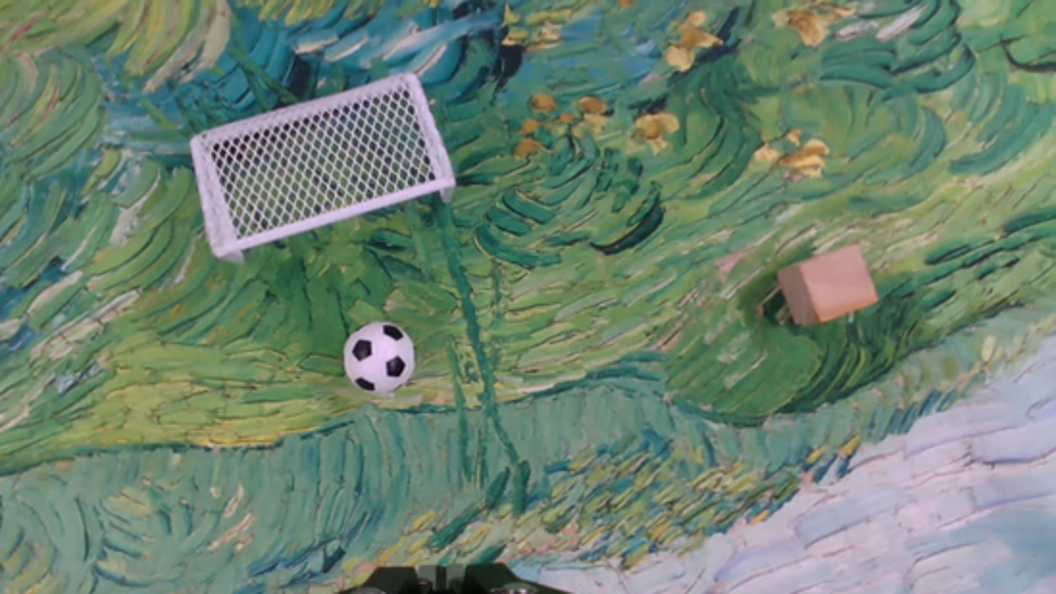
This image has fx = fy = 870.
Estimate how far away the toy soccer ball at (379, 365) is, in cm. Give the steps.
Physical size: about 3.3 cm
Edges: (379, 323), (379, 393)
Apparent size = 393 - 323 = 70 px
Depth = focal length * physical size / apparent size = 870 * 3.3 / 70 = 41.0 cm
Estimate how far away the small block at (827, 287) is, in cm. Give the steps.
Physical size: about 3.1 cm
Edges: (816, 256), (838, 315)
Apparent size = sqrt((838 - 816)^2 + (315 - 256)^2) = 63 px
Depth = focal length * physical size / apparent size = 870 * 3.1 / 63 = 42.8 cm
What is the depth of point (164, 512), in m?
0.445
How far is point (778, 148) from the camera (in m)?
0.449
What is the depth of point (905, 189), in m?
0.451
